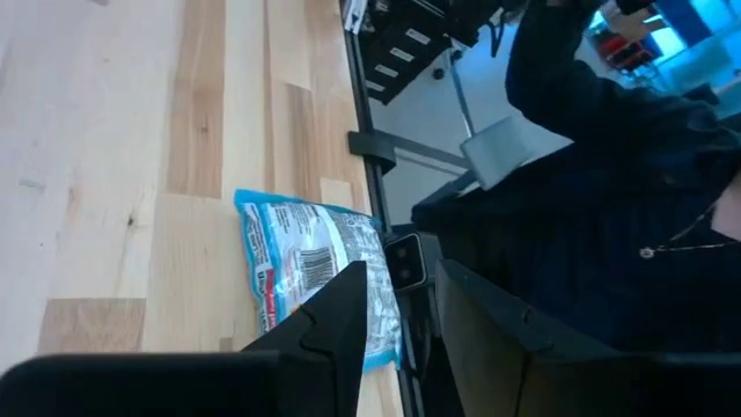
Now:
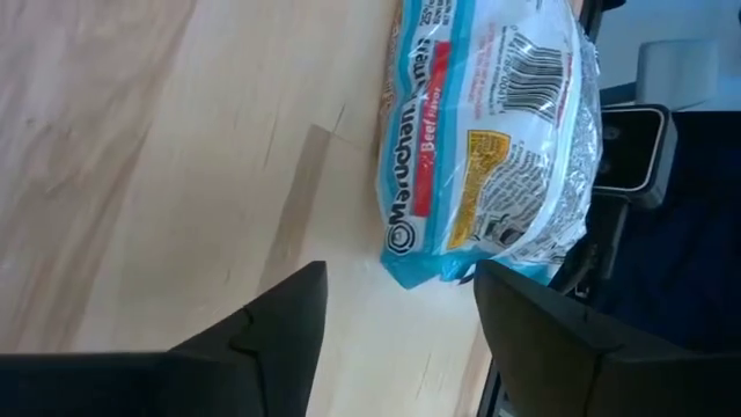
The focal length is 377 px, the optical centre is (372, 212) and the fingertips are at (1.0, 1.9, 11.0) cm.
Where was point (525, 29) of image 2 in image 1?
[305, 246]
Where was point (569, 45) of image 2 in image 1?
[330, 241]
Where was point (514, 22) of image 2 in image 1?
[299, 246]
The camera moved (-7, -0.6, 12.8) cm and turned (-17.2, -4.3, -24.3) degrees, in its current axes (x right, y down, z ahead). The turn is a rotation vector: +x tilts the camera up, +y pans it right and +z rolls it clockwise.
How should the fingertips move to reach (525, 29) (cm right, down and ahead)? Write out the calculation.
Match in image 1: (305, 246)
Lens distortion: small
Without the rotation = (305, 246) rotated by (17.2, 4.3, 24.3) degrees = (348, 110)
Disparity in x = 348 - 525 = -177 px
Pixels from centre = 348 - 372 = -24 px
Depth = (focal length × move right - pixels from centre × move ahead) / disparity = (377 × (-7) - (-24) × 12.8) / (-177) = (-2639 - (-307.2)) / (-177) = -2331.8 / (-177) = 13.2 cm
Right of the camera = (x - centre x) × depth / focal length = (525 - 372) × 13.2 / 377 = 5.4 cm
Down from the camera = (y - centre y) × depth / focal length = (29 - 212) × 13.2 / 377 = -6.4 cm
From the fingertips = (right, down, depth) - fingertips = (5.4, -6.4, 13.2) - (1.0, 1.9, 11.0) = (4.4, -8.3, 2.2) cm
Would closing now pinch that exact spot? no
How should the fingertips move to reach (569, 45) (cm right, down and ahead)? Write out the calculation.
Match in image 1: (330, 241)
Lens distortion: small
Without the rotation = (330, 241) rotated by (17.2, 4.3, 24.3) degrees = (373, 115)
Disparity in x = 373 - 569 = -196 px
Pixels from centre = 373 - 372 = 1 px
Depth = (focal length × move right - pixels from centre × move ahead) / disparity = (377 × (-7) - 1 × 12.8) / (-196) = (-2639 - 12.8) / (-196) = -2651.8 / (-196) = 13.5 cm
Right of the camera = (x - centre x) × depth / focal length = (569 - 372) × 13.5 / 377 = 7.1 cm
Down from the camera = (y - centre y) × depth / focal length = (45 - 212) × 13.5 / 377 = -6.0 cm
From the fingertips = (right, down, depth) - fingertips = (7.1, -6.0, 13.5) - (1.0, 1.9, 11.0) = (6.1, -7.9, 2.5) cm
Would closing now pinch that exact spot? no
